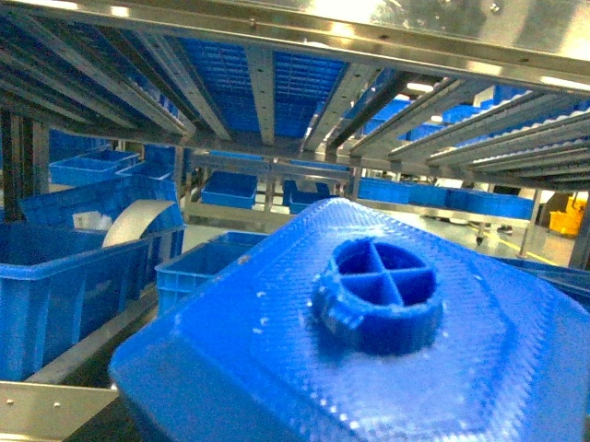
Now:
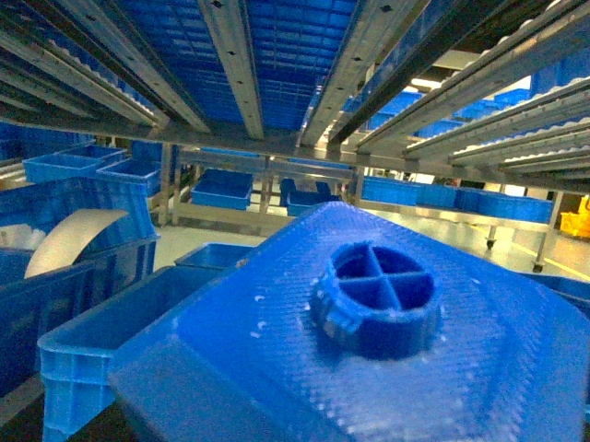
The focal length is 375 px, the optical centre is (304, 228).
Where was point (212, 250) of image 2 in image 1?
[231, 238]
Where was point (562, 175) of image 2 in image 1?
[519, 173]
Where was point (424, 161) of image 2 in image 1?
[406, 163]
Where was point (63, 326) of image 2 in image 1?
[161, 265]
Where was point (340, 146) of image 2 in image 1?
[337, 151]
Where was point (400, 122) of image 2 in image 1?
[381, 133]
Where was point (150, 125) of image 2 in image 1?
[181, 134]
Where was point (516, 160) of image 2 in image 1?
[484, 161]
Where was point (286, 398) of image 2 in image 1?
on the gripper
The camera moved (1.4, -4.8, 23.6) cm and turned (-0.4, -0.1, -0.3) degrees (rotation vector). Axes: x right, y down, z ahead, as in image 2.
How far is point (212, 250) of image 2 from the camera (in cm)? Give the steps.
In image 1: (231, 238)
Lens distortion: small
With the camera's turn undone = (231, 238) rotated by (0.4, 0.1, 0.3) degrees = (232, 235)
Disparity in x = 232 - 212 = 20 px
Pixels from centre = 232 - 304 = -72 px
Depth = (focal length · move right - pixels from centre · move ahead) / disparity = (375 · 1.4 - (-72) · 23.6) / 20 = (525 - (-1699.2)) / 20 = 2224.2 / 20 = 111.2 cm
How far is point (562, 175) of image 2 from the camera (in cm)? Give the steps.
In image 1: (519, 173)
Lens distortion: small
With the camera's turn undone = (519, 173) rotated by (0.4, 0.1, 0.3) degrees = (520, 171)
Disparity in x = 520 - 562 = -42 px
Pixels from centre = 520 - 304 = 216 px
Depth = (focal length · move right - pixels from centre · move ahead) / disparity = (375 · 1.4 - 216 · 23.6) / (-42) = (525 - 5097.6) / (-42) = -4572.6 / (-42) = 108.9 cm
